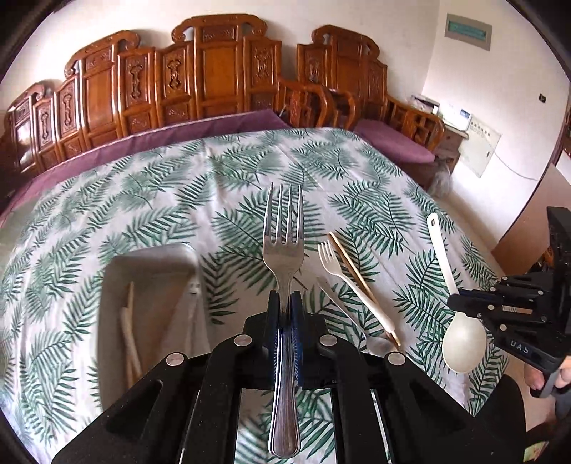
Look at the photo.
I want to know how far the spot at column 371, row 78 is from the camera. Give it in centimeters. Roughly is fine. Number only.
111
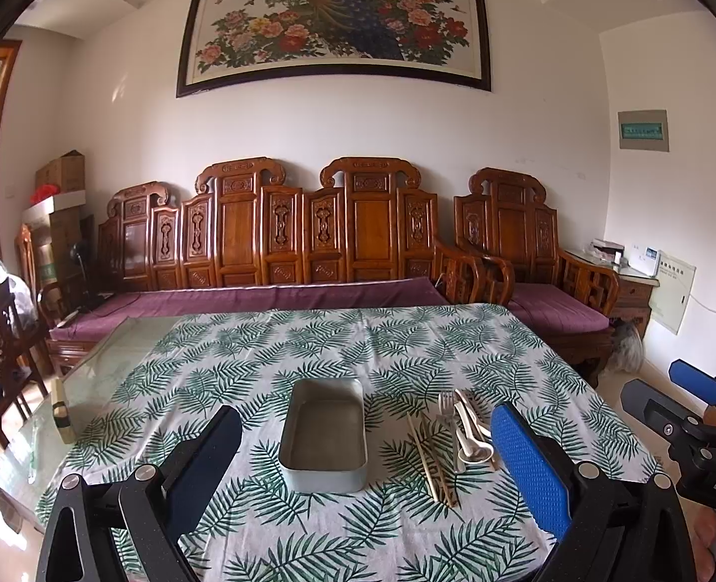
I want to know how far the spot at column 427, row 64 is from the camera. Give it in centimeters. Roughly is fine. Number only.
134
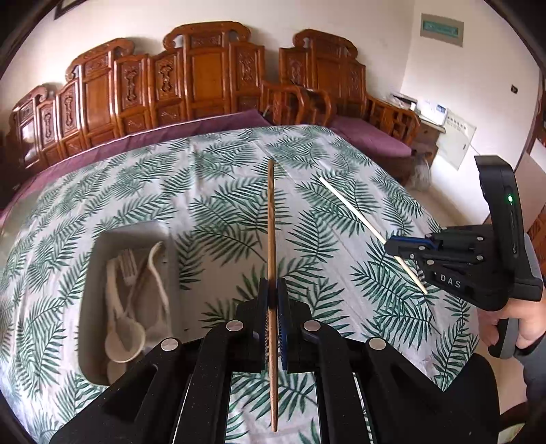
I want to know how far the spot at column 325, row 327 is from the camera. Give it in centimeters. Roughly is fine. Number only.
8
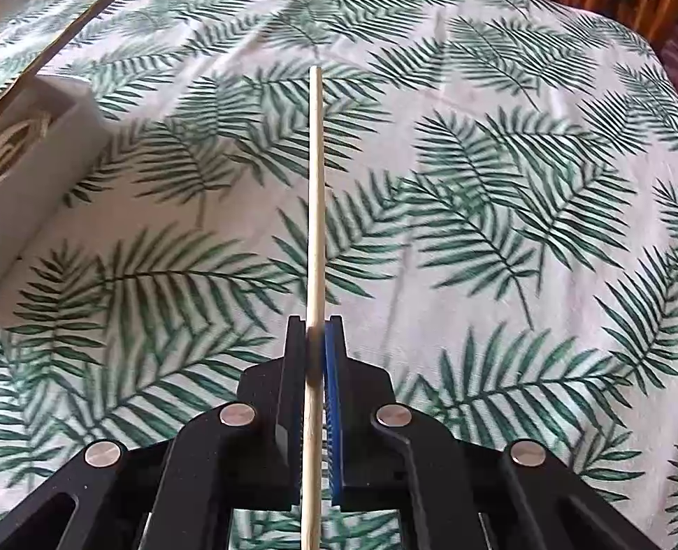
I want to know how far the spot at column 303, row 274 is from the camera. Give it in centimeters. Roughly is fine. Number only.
24
